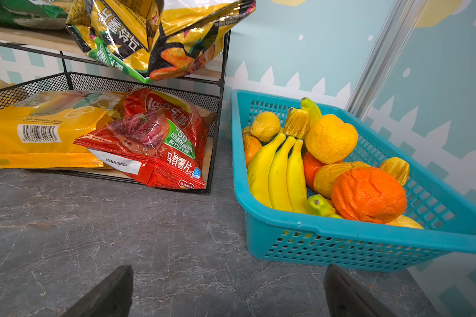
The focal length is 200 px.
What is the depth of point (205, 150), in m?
0.381
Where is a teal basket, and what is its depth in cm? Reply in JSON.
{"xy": [288, 237], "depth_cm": 18.3}
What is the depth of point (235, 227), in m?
0.268
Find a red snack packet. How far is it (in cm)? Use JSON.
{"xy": [152, 144], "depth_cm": 26.7}
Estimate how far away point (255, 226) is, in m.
0.188
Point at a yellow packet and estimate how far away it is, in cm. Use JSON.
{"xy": [33, 130], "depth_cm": 24.1}
